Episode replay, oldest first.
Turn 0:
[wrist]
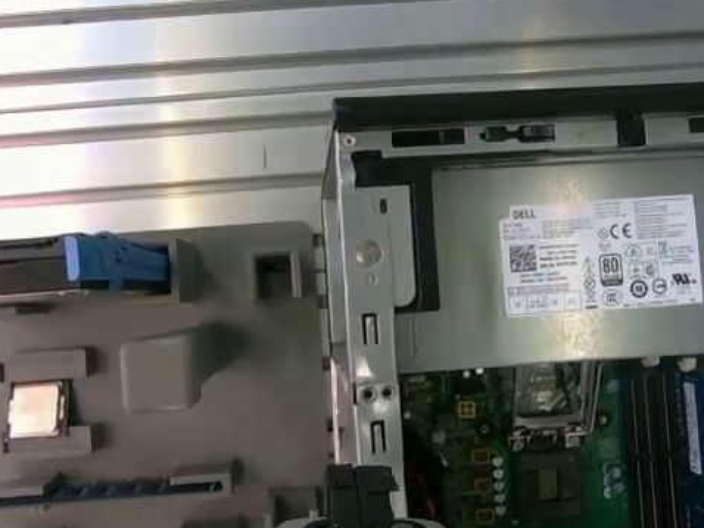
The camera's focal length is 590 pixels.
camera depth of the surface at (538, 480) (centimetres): 36.4
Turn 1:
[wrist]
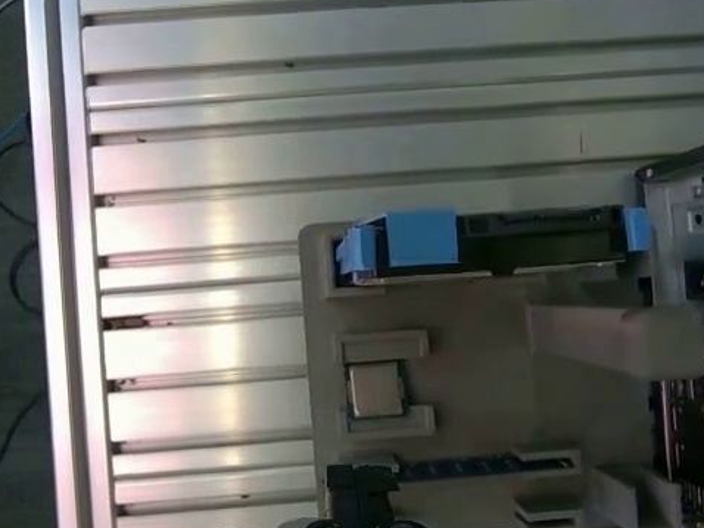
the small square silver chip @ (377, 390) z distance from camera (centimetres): 36.0
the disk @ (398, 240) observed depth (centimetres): 22.1
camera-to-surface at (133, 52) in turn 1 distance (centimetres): 37.5
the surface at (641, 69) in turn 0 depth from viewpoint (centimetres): 40.5
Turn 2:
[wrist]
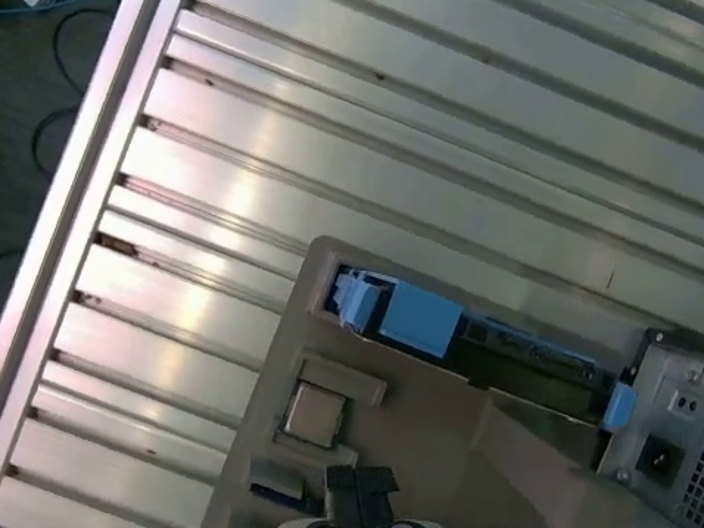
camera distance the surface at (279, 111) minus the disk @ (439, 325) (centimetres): 15.7
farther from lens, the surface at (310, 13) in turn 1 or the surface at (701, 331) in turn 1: surface at (310, 13) in turn 1
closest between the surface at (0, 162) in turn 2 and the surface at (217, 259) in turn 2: surface at (217, 259) in turn 2
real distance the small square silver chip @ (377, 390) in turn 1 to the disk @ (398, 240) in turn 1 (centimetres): 16.4
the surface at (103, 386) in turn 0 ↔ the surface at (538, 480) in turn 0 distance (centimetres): 27.6
